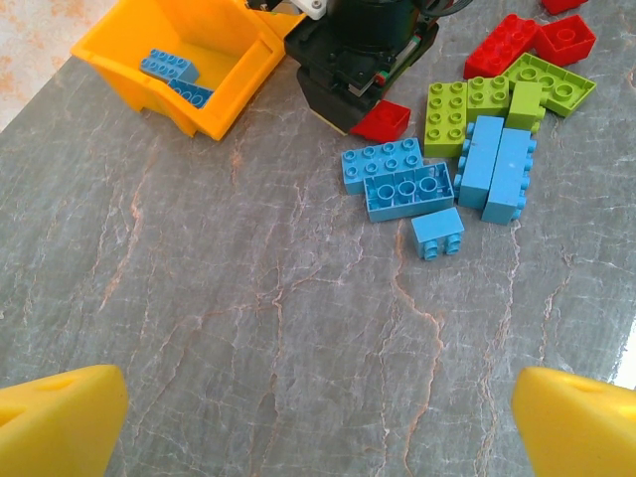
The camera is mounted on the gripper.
1. What distance lies between the orange bin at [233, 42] and the tips of the gripper? Reply in plain English.
Distance is 16.4 in.
2. Tell me how much farther the gripper must advance to line up with the blue brick at [398, 156]. Reply in plain English.
Roughly 9.7 in ahead of the tips.
3. What's the sideways correction so the jaws line up with the blue brick at [398, 156]? Reply in plain English.
2.5 in to the right.
